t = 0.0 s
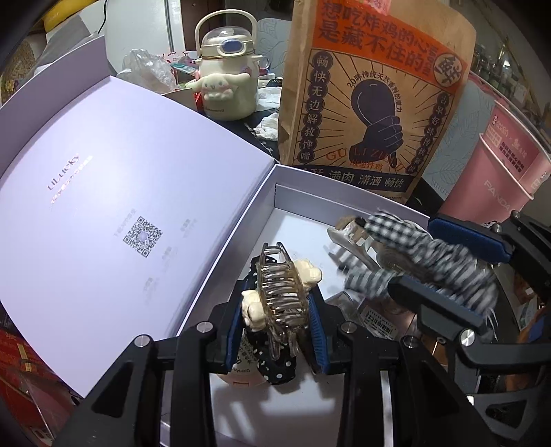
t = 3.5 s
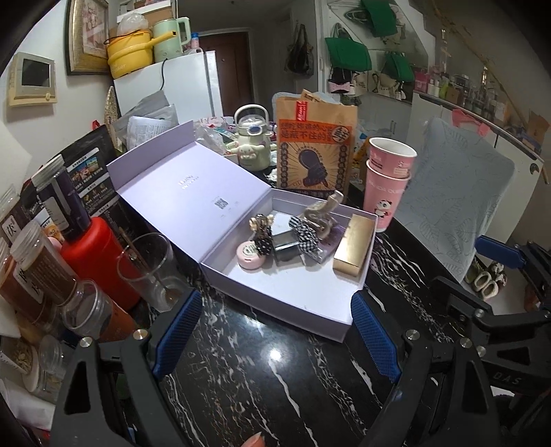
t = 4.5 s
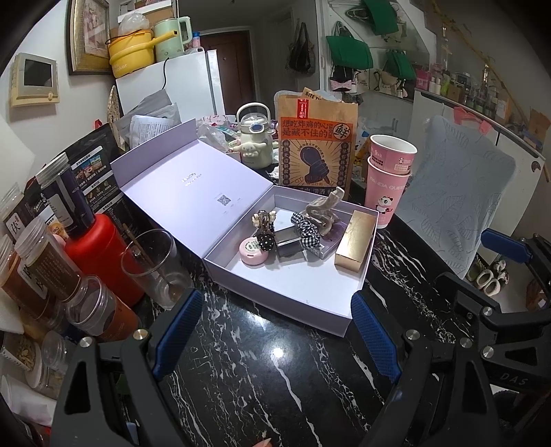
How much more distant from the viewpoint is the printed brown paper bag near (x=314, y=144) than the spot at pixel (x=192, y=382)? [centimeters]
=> 16.3 centimeters
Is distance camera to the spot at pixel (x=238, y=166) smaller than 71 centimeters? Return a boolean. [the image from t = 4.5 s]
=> true
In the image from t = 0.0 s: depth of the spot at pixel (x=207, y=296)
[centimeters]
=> 12.2 centimeters
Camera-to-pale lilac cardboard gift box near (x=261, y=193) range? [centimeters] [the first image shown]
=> 16.1 centimeters
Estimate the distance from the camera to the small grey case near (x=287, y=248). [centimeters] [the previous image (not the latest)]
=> 34.1 centimeters
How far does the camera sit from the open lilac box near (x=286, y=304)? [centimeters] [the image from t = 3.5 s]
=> 24.6 centimeters
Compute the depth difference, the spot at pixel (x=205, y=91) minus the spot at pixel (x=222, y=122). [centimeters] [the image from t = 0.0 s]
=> -6.8 centimeters
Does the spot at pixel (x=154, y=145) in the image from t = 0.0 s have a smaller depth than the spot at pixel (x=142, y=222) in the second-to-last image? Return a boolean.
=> true
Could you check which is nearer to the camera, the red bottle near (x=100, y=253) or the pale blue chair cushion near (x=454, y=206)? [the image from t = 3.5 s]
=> the red bottle
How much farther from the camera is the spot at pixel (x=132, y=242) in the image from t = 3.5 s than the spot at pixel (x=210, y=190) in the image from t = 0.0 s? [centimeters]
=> 12.7 centimeters
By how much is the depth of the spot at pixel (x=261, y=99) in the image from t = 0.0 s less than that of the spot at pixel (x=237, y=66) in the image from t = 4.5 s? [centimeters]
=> 251.2 centimeters
